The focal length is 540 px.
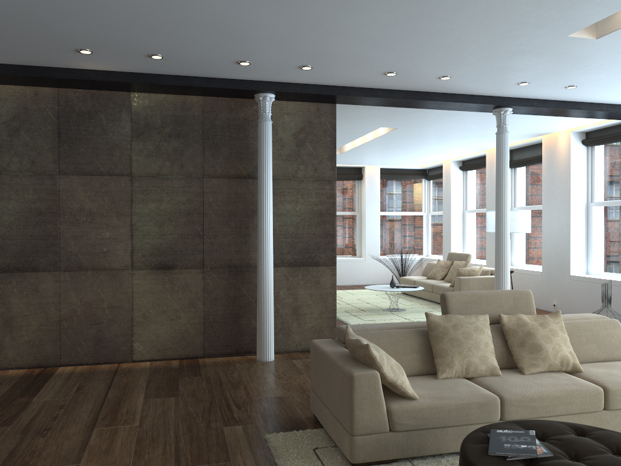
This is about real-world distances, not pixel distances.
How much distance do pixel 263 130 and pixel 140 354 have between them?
2.76 metres

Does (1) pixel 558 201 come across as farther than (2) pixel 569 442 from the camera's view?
Yes

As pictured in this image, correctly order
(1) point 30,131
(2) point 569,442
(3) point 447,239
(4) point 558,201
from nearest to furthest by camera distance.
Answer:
(2) point 569,442 < (1) point 30,131 < (4) point 558,201 < (3) point 447,239

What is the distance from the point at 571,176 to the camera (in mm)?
8725

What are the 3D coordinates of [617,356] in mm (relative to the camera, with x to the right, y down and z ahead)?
(2428, 976, 4251)

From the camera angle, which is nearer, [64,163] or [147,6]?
[147,6]

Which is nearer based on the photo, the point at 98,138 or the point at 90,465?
the point at 90,465

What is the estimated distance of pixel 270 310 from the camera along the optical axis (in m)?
5.84

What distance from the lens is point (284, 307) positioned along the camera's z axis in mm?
6187

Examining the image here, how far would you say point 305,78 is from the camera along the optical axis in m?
5.59

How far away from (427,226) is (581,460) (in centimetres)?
1203

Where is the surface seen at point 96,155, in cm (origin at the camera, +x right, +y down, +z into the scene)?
(-226, -82, 568)

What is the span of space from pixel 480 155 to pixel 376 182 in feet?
9.49

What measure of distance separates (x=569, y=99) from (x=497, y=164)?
1.15 m

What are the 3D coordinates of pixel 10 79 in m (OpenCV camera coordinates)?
(-2.93, -1.49, 5.24)

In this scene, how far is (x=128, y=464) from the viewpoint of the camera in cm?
329

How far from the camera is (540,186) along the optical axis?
394 inches

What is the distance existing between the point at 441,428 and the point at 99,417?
2.55 meters

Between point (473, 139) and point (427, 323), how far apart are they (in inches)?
247

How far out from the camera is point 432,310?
9273 millimetres

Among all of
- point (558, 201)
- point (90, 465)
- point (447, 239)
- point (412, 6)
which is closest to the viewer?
point (90, 465)

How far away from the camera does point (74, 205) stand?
563 centimetres

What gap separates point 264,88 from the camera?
224 inches
